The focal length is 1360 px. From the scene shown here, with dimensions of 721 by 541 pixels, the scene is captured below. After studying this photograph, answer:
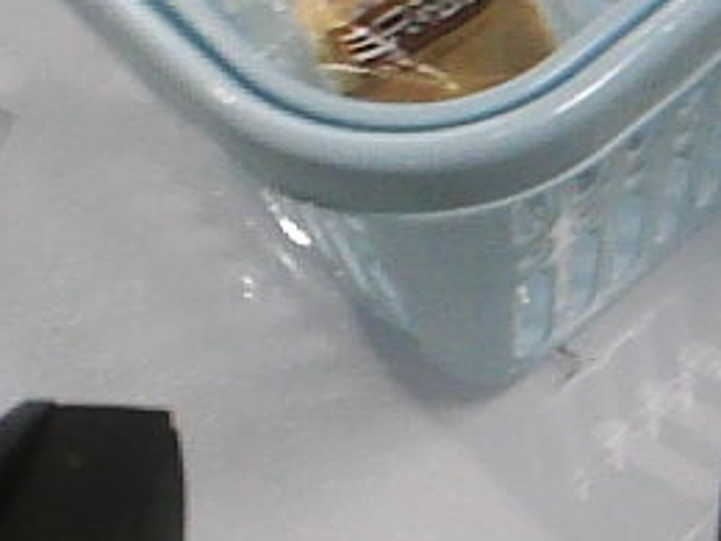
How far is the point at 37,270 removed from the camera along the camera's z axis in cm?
48.2

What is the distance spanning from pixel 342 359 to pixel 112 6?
0.19m

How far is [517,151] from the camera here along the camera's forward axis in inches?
10.15

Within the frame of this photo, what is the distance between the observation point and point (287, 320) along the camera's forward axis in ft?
1.50

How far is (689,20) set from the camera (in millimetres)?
264

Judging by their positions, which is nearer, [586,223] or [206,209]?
[586,223]

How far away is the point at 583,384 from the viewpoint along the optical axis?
429mm

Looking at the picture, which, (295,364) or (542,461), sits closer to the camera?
(542,461)

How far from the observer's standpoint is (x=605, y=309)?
0.43m

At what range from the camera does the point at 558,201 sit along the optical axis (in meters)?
0.33

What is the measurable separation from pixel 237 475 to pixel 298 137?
196 mm

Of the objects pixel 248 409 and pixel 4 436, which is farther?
pixel 248 409

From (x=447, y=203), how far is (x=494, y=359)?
0.483ft

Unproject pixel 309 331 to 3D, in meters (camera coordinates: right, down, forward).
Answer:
(-0.017, 0.020, 0.453)

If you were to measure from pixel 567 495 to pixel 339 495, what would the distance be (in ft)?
0.23

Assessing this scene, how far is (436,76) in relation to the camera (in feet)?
1.37

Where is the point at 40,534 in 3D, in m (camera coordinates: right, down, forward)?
(-0.023, 0.019, 0.100)

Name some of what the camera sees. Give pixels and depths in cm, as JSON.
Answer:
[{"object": "white table", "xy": [378, 509], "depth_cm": 42.0}]
